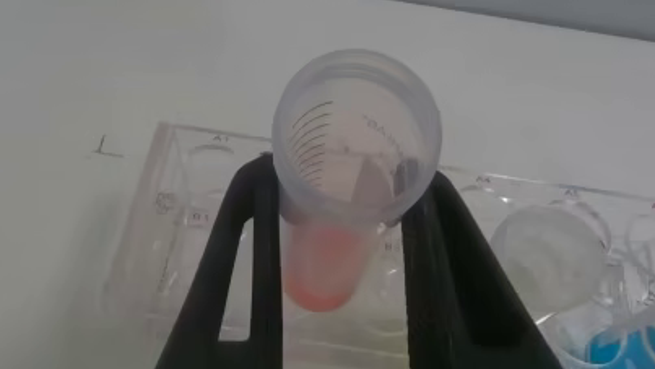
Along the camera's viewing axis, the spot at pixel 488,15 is 0.375 m out.
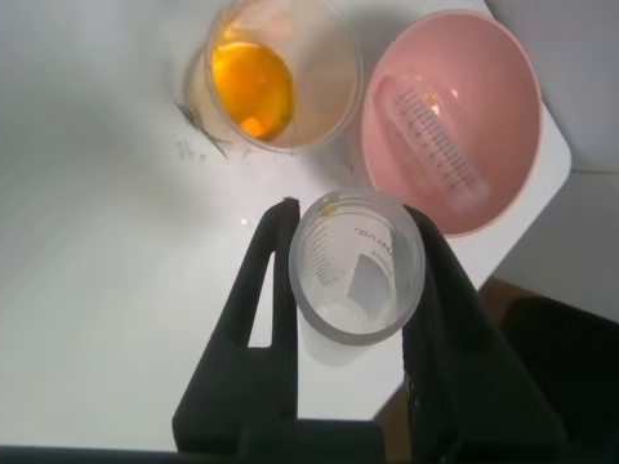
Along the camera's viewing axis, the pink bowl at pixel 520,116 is 0.313 m out.
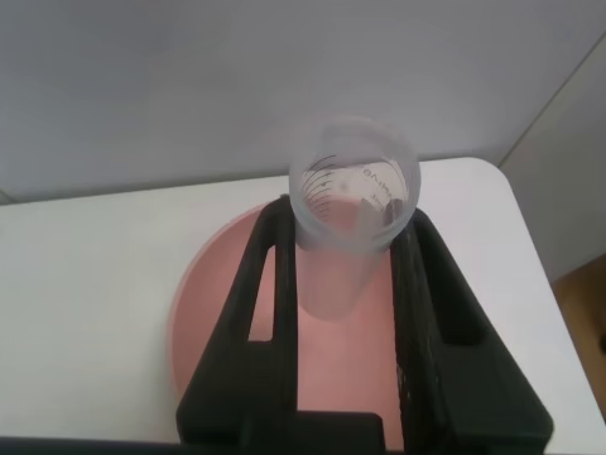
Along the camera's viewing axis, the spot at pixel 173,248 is 0.294 m out.
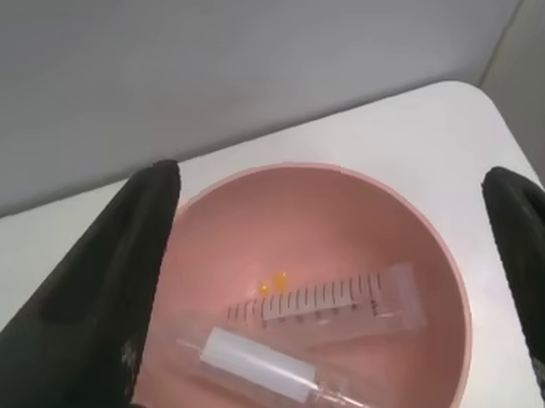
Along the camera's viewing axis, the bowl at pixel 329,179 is 0.234 m out.
